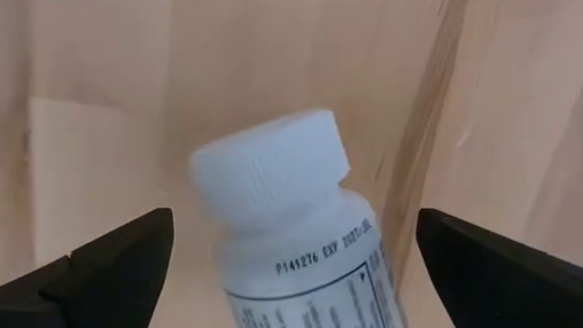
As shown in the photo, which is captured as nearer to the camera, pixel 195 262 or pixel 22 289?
pixel 22 289

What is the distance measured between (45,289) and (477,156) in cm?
13.6

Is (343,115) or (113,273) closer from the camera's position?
(113,273)

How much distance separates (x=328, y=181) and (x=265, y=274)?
28mm

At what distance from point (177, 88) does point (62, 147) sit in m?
0.048

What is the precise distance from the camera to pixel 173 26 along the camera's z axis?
0.118m

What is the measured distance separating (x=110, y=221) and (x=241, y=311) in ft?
0.231

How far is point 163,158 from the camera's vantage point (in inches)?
5.17

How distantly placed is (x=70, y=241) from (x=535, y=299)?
0.147 m

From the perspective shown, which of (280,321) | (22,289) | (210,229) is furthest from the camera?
(210,229)

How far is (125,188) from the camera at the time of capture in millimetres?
134

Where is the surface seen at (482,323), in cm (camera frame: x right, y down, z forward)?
(4.1, 3.5, 8.4)

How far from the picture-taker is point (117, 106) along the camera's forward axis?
0.124m

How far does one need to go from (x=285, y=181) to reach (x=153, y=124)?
0.061 metres

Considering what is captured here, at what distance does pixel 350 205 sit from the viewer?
9.9 centimetres

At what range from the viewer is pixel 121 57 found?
12.0 centimetres

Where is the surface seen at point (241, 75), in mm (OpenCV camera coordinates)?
(-17, -30, 124)

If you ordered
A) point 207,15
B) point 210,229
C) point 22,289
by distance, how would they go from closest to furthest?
point 22,289 → point 207,15 → point 210,229

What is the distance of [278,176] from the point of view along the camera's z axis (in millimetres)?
92

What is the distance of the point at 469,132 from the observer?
136 mm

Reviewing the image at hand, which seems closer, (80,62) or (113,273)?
(113,273)

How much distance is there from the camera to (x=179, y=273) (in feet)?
0.479

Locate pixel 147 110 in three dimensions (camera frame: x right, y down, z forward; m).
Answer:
(-0.050, -0.019, 0.126)
